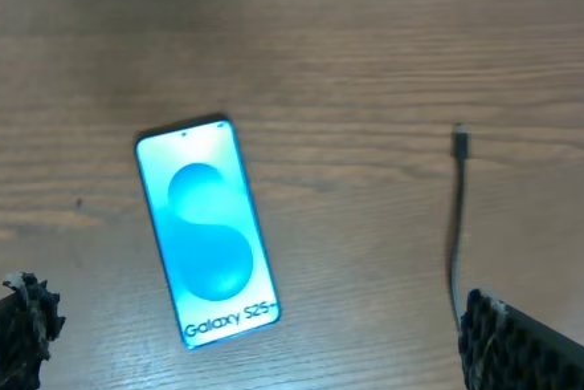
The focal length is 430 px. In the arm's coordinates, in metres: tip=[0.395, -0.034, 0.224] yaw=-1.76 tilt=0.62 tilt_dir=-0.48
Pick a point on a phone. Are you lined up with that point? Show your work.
Phone: at (213, 258)
Spot straight below the gripper: (199, 254)
Offset right in the picture ≈ 0.011 m
Offset up in the picture ≈ -0.003 m
Picture right, in the arm's axes = (cos(yaw), sin(yaw)) = (cos(-1.76), sin(-1.76)) = (-0.188, -0.982)
Picture up, in the arm's axes = (-sin(yaw), cos(yaw)) = (0.982, -0.188)
Move = offset right × picture right + offset up × picture up = 0.011 × (-0.188, -0.982) + (-0.003) × (0.982, -0.188) = (-0.005, -0.010) m
New position = tip + move = (0.395, -0.034) + (-0.005, -0.010) = (0.390, -0.044) m
Distance to move = √((-0.005)² + (-0.010)²) = 0.011 m
Lined up (within 0.02 m)? 0.011 < 0.02, so yes
